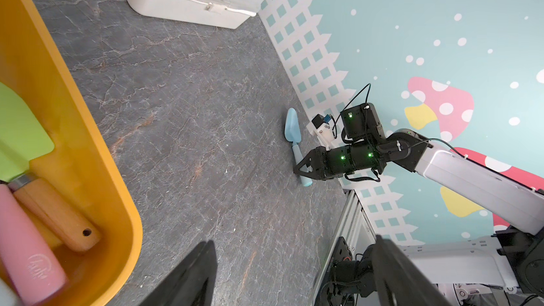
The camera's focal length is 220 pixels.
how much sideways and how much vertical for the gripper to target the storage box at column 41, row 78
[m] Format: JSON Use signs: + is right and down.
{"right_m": -0.243, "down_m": -0.034}
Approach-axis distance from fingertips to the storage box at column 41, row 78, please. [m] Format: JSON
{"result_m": 0.149}
